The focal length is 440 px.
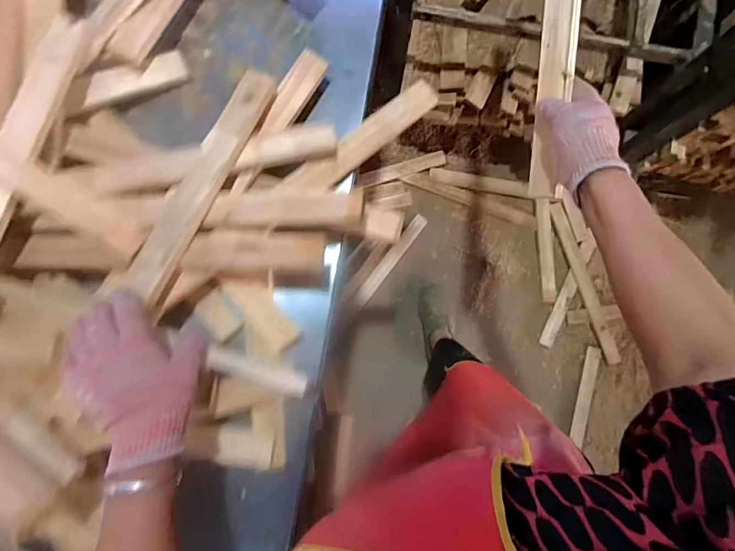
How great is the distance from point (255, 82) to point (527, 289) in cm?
107.2

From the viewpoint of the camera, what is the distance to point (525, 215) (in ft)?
4.575

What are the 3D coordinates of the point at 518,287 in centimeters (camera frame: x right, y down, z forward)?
(48.2, 3.8, 138.0)

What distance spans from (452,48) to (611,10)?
42.8 centimetres

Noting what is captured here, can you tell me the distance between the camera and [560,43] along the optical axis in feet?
1.711

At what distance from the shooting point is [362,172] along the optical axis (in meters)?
1.386

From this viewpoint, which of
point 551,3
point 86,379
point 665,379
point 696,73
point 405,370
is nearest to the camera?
point 665,379

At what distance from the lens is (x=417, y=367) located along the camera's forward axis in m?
1.346

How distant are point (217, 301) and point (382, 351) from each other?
0.808 metres

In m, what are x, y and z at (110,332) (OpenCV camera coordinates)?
(-0.258, 0.057, 0.461)

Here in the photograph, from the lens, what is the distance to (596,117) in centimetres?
47.0

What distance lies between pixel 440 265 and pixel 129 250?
101.0 centimetres

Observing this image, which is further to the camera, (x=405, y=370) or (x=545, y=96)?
(x=405, y=370)

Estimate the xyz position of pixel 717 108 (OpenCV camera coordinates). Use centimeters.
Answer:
(74.8, -35.7, 89.8)

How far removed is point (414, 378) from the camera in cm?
133.8

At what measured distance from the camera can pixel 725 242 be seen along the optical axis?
141.9 centimetres

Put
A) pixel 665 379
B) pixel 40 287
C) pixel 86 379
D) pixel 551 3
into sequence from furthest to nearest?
pixel 40 287 → pixel 551 3 → pixel 86 379 → pixel 665 379

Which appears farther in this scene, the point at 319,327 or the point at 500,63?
the point at 500,63

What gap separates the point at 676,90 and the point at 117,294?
126.8 centimetres

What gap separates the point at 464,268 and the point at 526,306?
230mm

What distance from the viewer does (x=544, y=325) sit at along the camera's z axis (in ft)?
4.526

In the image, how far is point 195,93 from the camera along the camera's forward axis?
0.666 meters

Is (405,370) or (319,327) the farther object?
(405,370)
